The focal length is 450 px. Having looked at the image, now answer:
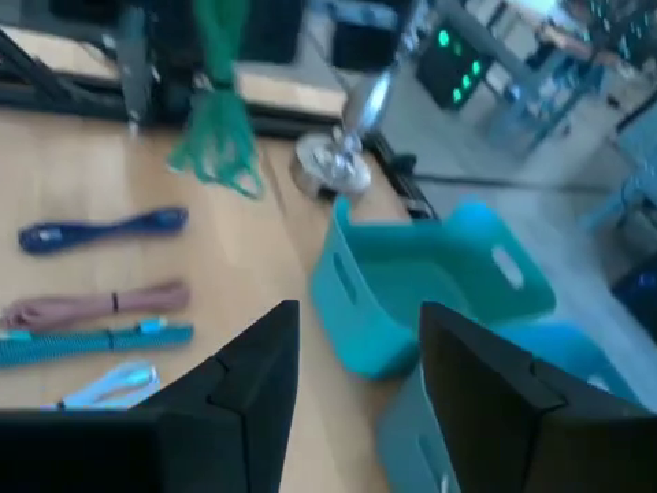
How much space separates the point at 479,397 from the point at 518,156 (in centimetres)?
369.6

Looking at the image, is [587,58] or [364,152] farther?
[587,58]

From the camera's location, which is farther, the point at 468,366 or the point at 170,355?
the point at 170,355

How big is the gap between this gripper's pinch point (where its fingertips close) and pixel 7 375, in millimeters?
358

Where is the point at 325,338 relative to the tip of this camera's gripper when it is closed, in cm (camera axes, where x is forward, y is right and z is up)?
(38.4, -1.3, -8.4)

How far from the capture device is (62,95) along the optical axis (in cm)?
53.9

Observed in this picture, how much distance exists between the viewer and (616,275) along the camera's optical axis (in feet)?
9.197

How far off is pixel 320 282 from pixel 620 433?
45.3cm

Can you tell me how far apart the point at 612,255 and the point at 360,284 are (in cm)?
316.1

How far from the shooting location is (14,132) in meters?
0.500

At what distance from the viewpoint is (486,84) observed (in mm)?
3769

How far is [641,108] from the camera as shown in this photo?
359.3 cm

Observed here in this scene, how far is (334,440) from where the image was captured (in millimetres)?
421

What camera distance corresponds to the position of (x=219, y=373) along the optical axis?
6.8 centimetres

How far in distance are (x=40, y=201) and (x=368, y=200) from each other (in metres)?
0.439

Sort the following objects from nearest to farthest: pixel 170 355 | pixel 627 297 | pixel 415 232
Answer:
pixel 170 355
pixel 415 232
pixel 627 297

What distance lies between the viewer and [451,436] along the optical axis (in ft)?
0.289

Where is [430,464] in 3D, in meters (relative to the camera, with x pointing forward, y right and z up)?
(0.359, 0.082, -0.176)

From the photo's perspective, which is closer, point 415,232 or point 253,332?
point 253,332

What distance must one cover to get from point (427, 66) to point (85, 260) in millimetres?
3630

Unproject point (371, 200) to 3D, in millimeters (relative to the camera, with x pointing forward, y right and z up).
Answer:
(704, 68, 72)

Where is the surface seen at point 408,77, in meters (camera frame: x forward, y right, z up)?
(3.605, 0.648, 1.371)

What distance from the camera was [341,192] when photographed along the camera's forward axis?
2.119 feet

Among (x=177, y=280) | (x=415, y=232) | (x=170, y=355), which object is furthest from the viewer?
(x=415, y=232)

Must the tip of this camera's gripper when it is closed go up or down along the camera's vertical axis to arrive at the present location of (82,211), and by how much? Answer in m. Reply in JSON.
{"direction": "up", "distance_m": 0.055}

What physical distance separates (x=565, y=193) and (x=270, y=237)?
11.013ft

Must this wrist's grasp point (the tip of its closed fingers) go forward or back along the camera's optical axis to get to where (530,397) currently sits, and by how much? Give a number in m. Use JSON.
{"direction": "back", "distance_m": 0.047}
